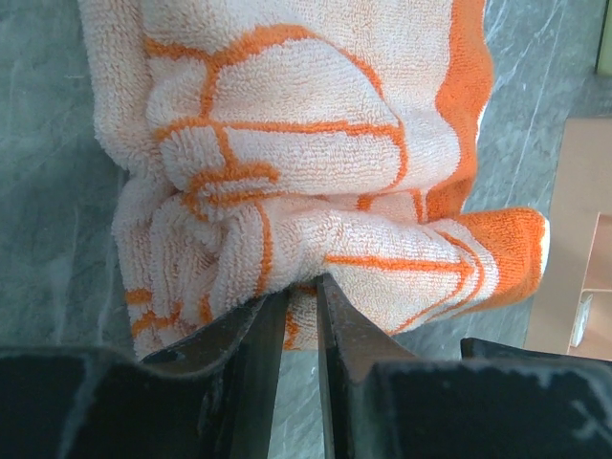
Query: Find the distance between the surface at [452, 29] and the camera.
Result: I'd estimate 18.2 centimeters.
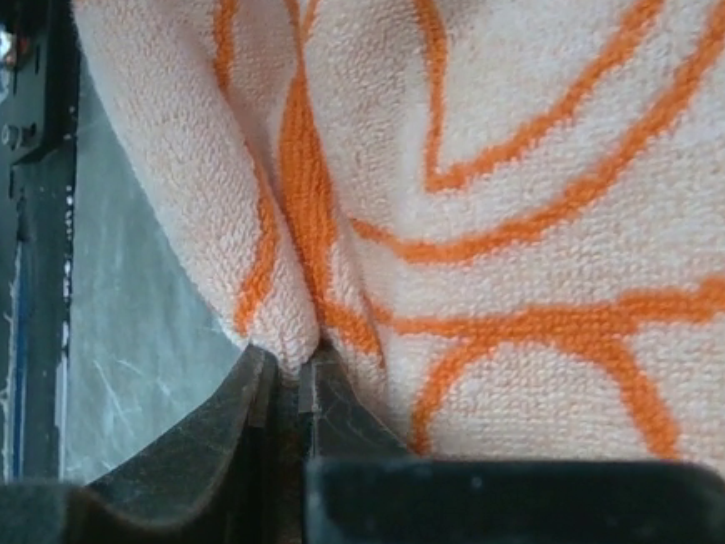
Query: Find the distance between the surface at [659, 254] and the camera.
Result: I'd estimate 9.4 centimeters.
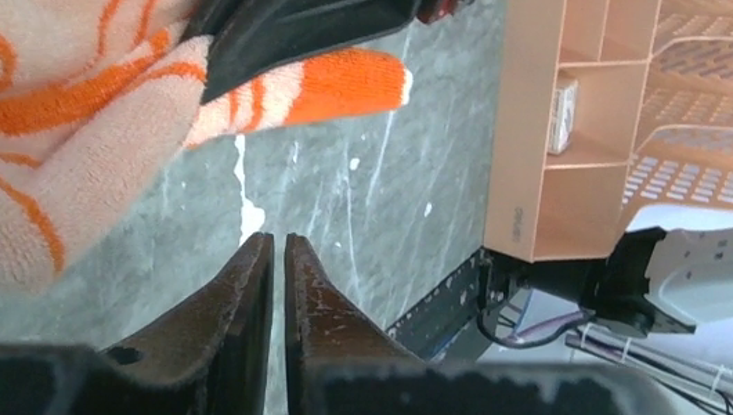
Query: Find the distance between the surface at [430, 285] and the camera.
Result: I'd estimate 46.3 centimeters.
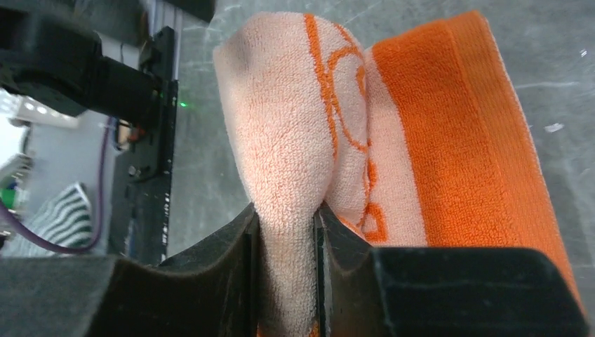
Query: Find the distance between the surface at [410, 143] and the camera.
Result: I'd estimate 16.5 centimeters.
